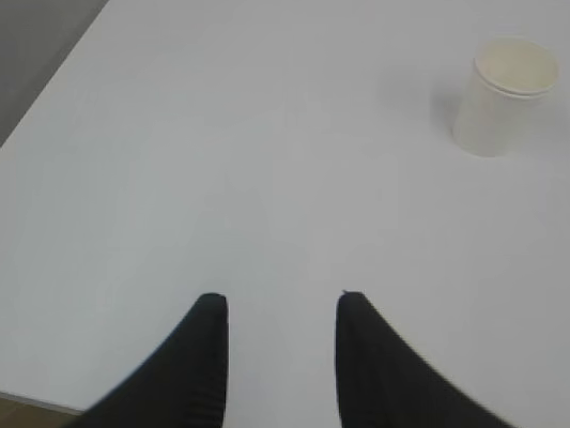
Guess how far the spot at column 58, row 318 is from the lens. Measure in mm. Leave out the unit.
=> 368
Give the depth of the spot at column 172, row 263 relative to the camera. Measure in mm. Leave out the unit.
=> 399
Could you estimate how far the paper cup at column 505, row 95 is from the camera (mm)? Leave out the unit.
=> 419
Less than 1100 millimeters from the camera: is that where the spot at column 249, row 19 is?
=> Yes.
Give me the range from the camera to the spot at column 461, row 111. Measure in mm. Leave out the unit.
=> 478
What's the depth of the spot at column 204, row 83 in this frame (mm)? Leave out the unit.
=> 522
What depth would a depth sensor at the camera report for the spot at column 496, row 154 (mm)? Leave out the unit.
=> 485
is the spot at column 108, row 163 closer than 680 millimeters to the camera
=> Yes.
